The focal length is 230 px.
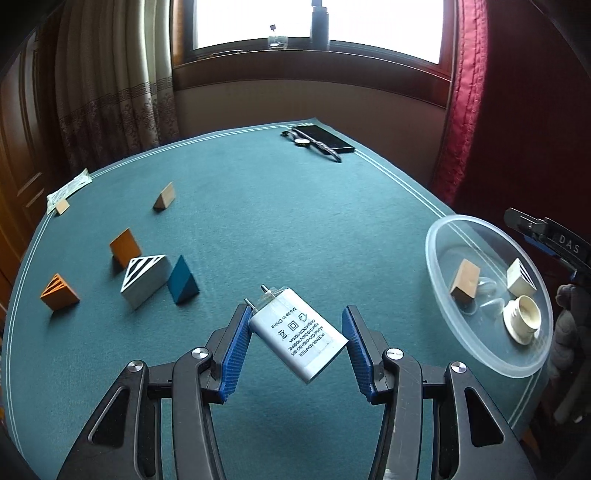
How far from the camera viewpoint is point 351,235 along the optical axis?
0.846 feet

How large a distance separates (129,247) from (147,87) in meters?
0.767

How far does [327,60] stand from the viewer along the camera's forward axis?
0.533 meters

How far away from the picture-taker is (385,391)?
0.200 ft

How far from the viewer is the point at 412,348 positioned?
16.5 centimetres

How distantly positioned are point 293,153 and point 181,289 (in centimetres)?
33.0

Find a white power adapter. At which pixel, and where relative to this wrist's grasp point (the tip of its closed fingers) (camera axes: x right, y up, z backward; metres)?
(297, 334), offset (0.001, -0.004, 0.031)

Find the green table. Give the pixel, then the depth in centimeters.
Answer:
(259,222), 26.7 centimeters

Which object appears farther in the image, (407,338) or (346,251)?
(346,251)

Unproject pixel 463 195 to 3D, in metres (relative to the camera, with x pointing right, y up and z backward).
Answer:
(0.466, 0.150, -0.492)

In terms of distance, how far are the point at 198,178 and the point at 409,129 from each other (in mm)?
703

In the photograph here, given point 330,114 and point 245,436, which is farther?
point 330,114

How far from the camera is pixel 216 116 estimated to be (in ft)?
2.377

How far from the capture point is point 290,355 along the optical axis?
0.308 ft

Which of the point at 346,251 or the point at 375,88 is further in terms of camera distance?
the point at 375,88

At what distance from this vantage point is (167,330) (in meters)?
0.167

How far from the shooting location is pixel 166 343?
158 millimetres

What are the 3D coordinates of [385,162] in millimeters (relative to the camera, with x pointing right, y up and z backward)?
(182, 177, -411)

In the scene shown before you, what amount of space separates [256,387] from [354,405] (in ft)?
0.241
